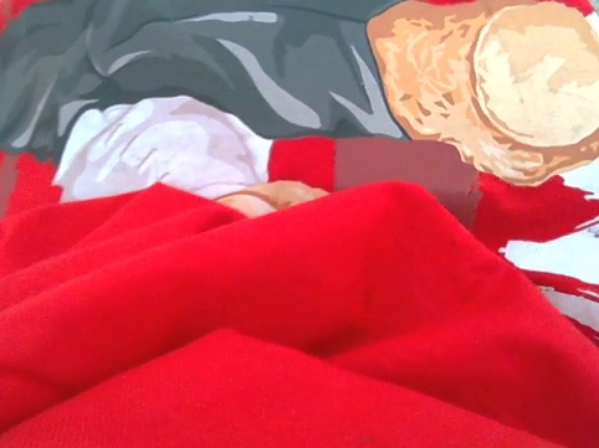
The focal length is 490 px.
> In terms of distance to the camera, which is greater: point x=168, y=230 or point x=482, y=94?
point x=482, y=94
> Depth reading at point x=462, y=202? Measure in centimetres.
14.3 cm
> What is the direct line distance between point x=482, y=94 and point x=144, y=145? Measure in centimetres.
11.2 cm
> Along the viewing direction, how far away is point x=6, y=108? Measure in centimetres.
21.2 cm
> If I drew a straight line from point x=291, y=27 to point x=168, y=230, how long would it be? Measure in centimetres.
8.1 cm
